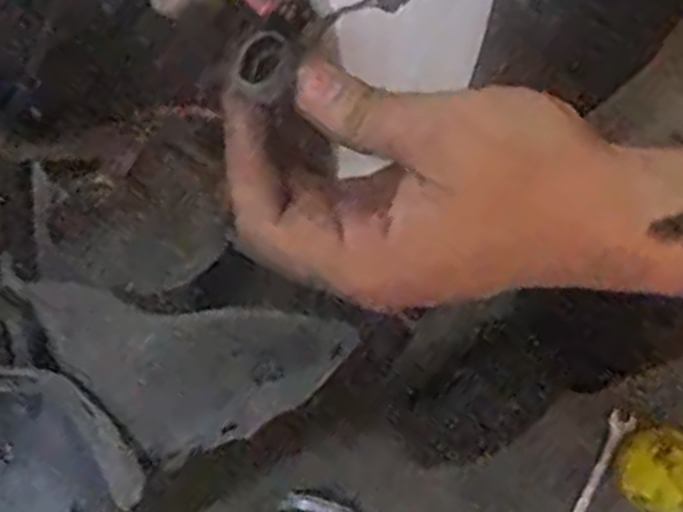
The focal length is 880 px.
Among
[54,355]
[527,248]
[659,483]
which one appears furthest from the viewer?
[659,483]

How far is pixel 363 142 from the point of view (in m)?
0.28

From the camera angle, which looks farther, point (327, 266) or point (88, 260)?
point (88, 260)

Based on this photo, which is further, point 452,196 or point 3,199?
point 3,199

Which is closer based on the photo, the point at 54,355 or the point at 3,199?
the point at 3,199

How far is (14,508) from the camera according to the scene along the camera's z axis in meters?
0.66

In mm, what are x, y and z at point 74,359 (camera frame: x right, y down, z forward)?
(-210, 81, 677)

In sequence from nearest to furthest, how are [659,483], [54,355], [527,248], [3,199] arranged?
[527,248], [3,199], [54,355], [659,483]

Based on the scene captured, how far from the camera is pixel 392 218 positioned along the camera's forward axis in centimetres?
27.1

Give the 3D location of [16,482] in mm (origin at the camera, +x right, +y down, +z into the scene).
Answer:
(-249, 174, 660)

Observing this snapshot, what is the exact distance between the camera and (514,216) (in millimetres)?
263

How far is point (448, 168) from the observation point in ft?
0.87

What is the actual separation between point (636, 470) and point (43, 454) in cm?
65.8

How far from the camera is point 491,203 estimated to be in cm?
26.3

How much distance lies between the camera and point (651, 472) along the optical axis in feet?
3.29

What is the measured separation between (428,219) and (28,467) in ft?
1.67

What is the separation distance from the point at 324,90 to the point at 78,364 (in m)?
0.47

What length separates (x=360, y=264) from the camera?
0.27 metres

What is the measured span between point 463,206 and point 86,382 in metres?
0.49

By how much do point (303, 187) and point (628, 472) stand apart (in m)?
0.84

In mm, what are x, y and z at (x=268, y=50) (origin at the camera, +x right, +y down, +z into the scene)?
(-23, -64, 273)

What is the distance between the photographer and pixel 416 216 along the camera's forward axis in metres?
0.27

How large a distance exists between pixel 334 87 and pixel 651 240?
0.344 ft
